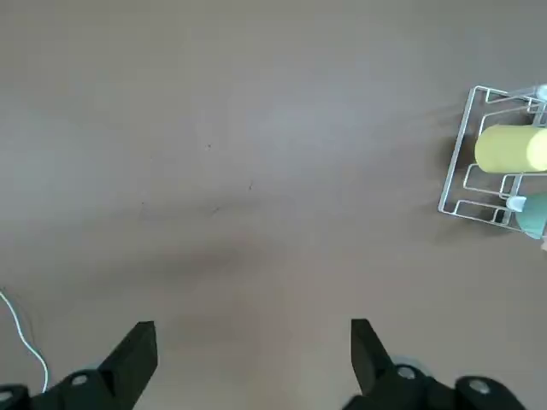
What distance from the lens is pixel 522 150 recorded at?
42.8 cm

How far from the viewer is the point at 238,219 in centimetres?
59.3

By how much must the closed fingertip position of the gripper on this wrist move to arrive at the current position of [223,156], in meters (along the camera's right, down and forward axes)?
(-0.080, -0.141, 0.422)

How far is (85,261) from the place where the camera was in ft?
1.947

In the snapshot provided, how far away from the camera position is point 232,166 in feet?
1.903

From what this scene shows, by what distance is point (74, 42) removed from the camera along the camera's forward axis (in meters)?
0.543

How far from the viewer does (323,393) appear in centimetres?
64.4

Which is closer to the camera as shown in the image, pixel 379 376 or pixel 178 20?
pixel 379 376

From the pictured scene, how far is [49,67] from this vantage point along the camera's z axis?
0.547m

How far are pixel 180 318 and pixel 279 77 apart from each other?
0.468 meters

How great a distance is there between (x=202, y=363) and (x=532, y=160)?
0.625 m

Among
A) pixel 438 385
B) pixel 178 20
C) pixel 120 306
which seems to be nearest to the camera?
pixel 438 385

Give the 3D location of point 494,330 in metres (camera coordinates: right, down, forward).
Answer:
(0.428, 0.241, 0.639)

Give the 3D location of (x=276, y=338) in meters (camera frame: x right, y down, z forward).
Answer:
(0.004, 0.251, 0.625)

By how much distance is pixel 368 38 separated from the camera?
558mm

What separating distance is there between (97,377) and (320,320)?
56.7 centimetres

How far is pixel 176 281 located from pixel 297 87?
407 millimetres

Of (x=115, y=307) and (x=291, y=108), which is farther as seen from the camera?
(x=115, y=307)

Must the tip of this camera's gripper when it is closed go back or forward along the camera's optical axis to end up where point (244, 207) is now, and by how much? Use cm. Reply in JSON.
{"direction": "forward", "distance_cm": 43.5}

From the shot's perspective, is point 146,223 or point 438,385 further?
point 146,223

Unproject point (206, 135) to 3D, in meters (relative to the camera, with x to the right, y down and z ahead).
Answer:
(-0.118, -0.123, 0.571)

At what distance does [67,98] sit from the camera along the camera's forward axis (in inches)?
21.85

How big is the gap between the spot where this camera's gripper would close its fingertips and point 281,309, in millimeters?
483

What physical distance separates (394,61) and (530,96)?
241mm

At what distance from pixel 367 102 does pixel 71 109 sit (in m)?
0.506

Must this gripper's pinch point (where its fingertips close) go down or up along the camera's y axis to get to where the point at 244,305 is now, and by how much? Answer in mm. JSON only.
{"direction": "down", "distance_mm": 129}

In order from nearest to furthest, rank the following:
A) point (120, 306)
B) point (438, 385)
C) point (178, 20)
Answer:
point (438, 385)
point (178, 20)
point (120, 306)
